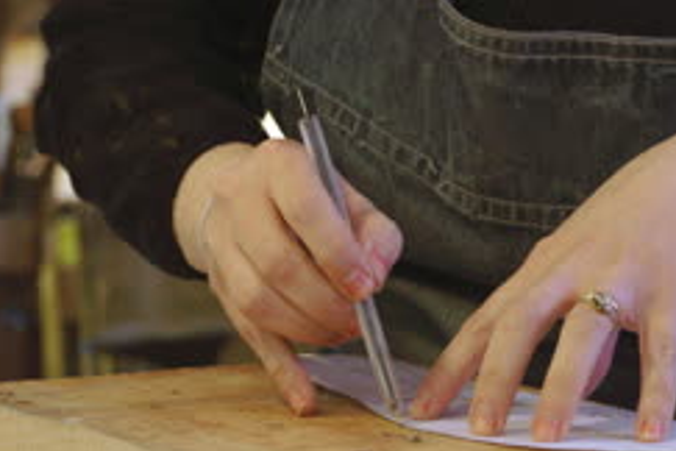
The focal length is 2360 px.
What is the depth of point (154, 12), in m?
1.218
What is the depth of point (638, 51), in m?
1.077
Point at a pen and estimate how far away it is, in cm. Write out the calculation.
Location: (365, 304)
Edge pixels: (299, 90), (396, 413)
Span in pixels = √((396 - 299)² + (413 - 90)²) = 337 px
True span ≈ 14.2 cm
Distance = focal length · true span / span in pixels = 2360 · 14.2 / 337 = 99.4 cm
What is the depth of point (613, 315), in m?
0.943
